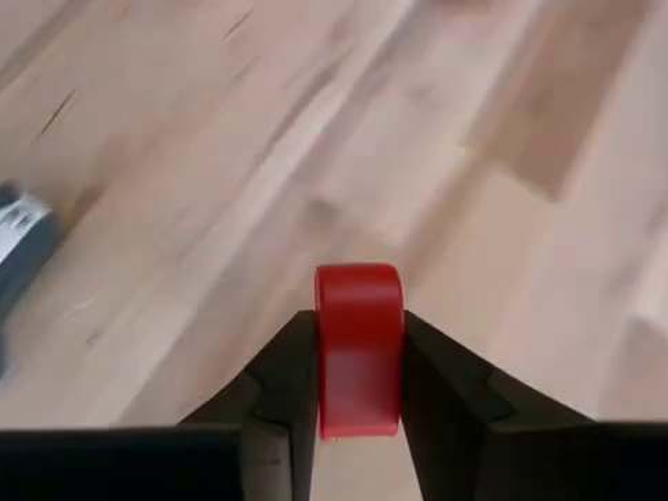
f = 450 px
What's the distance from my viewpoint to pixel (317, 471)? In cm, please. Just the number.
13.7
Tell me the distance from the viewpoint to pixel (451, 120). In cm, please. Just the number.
17.4
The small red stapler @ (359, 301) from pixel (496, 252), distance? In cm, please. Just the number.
9.3
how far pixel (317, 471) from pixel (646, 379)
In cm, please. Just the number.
12.7
